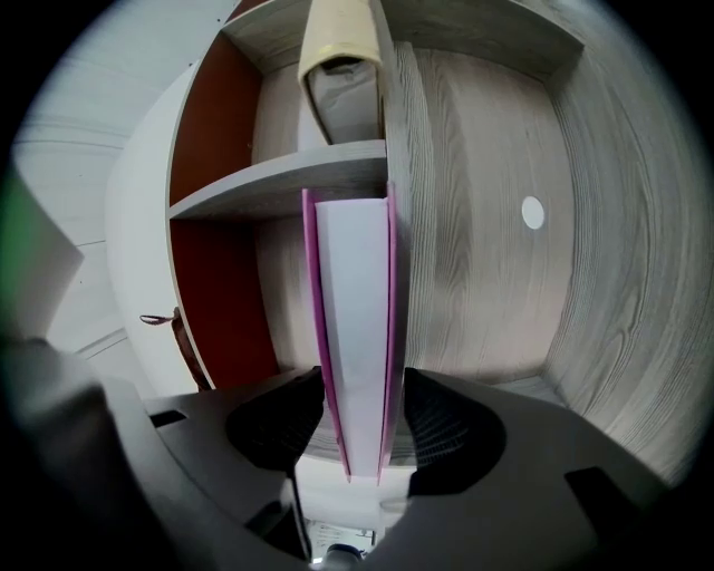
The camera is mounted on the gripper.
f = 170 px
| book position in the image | (355, 325) |
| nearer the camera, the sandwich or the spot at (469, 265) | not visible |
